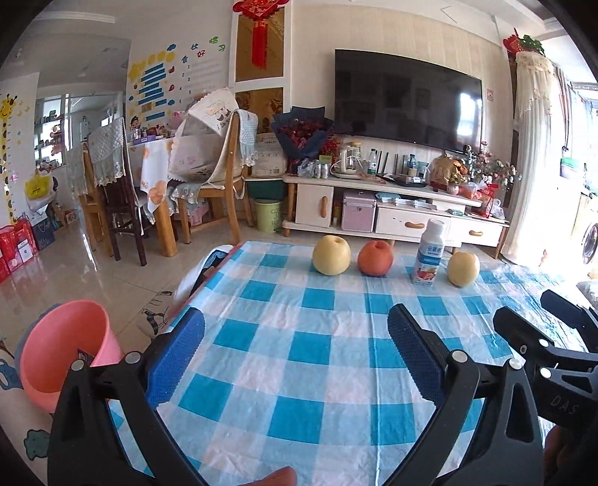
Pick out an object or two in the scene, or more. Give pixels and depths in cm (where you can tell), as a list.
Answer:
- pink bin (61, 349)
- white yogurt drink bottle (427, 254): 40.1 cm

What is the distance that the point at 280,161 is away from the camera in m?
1.597

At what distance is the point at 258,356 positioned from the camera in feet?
0.928

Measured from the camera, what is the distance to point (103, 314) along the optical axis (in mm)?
252

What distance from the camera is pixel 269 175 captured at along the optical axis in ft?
5.321

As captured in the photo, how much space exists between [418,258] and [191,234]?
1.698 m

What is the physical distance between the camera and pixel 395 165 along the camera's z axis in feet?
5.222

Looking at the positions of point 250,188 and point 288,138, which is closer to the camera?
point 288,138

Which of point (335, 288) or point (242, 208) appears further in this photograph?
point (242, 208)

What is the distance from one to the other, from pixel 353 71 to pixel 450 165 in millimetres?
1009

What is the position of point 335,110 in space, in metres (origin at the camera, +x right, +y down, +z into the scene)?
(0.295, -0.973, 1.450)

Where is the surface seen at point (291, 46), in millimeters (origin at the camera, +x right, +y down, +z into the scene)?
(-32, -1554, 1310)

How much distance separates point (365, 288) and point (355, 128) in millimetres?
1441

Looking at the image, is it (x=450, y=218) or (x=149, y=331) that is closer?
(x=149, y=331)

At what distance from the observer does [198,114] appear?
3.554ft

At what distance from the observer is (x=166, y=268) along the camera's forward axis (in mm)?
1280

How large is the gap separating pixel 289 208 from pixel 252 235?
357 mm

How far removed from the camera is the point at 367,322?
34.5 cm
